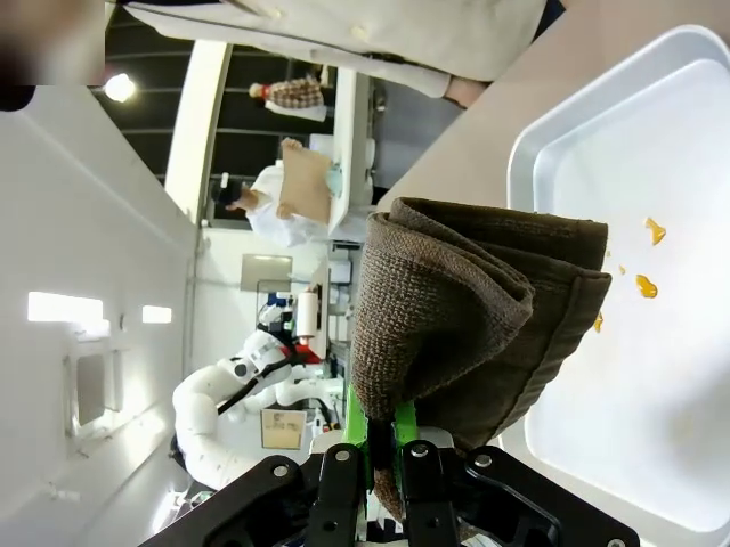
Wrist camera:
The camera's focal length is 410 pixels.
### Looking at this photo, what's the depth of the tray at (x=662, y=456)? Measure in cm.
22.7 cm

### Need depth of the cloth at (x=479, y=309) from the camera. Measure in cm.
11.3 cm

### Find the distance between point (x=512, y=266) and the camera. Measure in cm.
12.7 cm

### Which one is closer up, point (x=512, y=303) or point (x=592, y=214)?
point (x=512, y=303)

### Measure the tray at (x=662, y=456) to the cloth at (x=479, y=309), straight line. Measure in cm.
24.6 cm

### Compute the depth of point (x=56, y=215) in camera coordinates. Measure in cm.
214.1 cm

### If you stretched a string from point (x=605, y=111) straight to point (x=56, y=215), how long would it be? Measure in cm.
288.2 cm

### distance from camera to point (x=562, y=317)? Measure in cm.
12.9 cm

